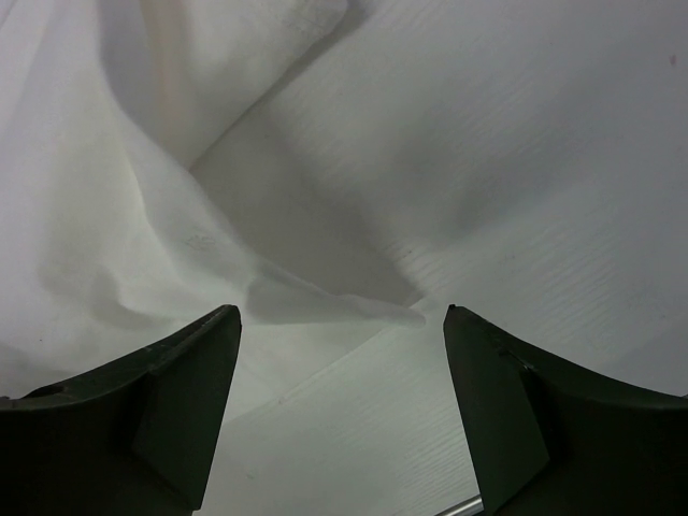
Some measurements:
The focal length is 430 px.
Work out how far the hem located at (355,306) is from the camera's viewpoint.
(1) 17.9 cm
(2) 31.0 cm
1
Calculate the distance from the point at (296,69) to the hem located at (355,306).
(1) 9.4 cm
(2) 4.9 cm
1
What's the 3D distance the point at (18,244) to the point at (173,499)?
(1) 3.2 cm
(2) 6.7 cm
(3) 14.1 cm
3
